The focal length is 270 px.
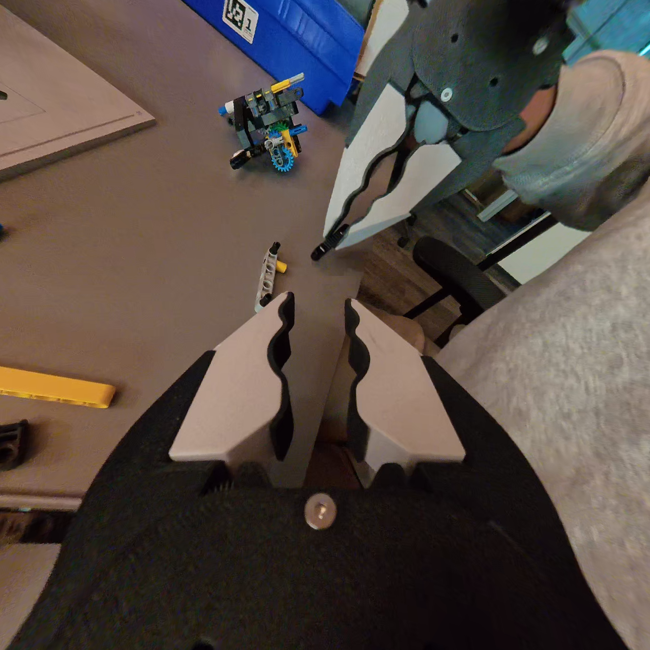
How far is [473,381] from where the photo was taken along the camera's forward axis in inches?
8.07

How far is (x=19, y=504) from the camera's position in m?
0.087

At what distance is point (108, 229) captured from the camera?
0.151 metres

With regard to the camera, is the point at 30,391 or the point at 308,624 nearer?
the point at 308,624

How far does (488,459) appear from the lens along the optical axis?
2.47 inches

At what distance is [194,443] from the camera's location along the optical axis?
65mm

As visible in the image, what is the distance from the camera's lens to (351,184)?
19.2cm

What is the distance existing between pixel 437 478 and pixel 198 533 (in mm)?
48

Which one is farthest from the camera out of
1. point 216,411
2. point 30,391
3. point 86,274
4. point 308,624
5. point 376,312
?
point 376,312

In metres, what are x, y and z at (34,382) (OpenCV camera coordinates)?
(-0.107, 0.021, 0.101)

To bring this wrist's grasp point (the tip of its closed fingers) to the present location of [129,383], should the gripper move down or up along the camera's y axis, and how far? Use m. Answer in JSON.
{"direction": "down", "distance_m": 0.040}

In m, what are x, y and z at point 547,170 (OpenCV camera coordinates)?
(0.189, -0.131, 0.232)

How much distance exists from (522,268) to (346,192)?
3.204 metres

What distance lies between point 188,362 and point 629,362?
226 mm

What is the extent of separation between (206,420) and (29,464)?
8.1cm

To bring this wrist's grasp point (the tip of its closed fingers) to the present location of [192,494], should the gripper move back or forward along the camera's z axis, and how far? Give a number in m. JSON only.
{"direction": "back", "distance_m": 0.097}

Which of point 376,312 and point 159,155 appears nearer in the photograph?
point 159,155

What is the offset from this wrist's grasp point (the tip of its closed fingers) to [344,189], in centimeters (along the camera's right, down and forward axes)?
(1.4, -8.2, 4.2)

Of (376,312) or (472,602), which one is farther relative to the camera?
(376,312)

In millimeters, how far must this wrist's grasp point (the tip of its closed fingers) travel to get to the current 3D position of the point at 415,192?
99

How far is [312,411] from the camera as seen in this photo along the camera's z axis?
16.4cm

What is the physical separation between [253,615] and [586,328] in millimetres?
207

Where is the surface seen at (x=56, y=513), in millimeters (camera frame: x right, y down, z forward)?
(-88, 62, 90)

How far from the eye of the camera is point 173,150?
0.206 m

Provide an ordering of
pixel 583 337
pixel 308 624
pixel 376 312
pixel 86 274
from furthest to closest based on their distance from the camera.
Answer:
pixel 376 312 → pixel 583 337 → pixel 86 274 → pixel 308 624

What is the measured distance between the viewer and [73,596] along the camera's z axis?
0.043m

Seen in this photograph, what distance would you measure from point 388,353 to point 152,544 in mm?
75
